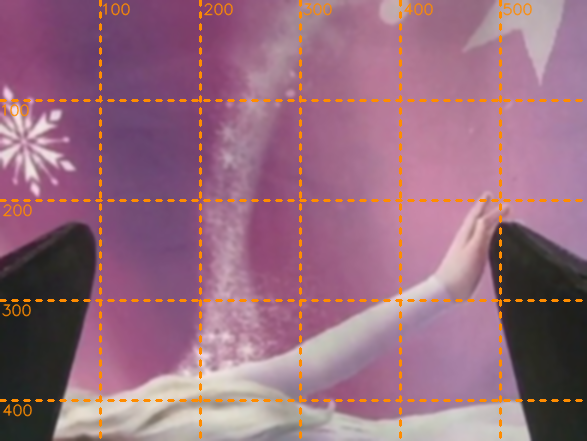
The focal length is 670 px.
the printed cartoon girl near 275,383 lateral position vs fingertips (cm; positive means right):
-1.0
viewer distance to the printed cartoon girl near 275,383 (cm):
30.1
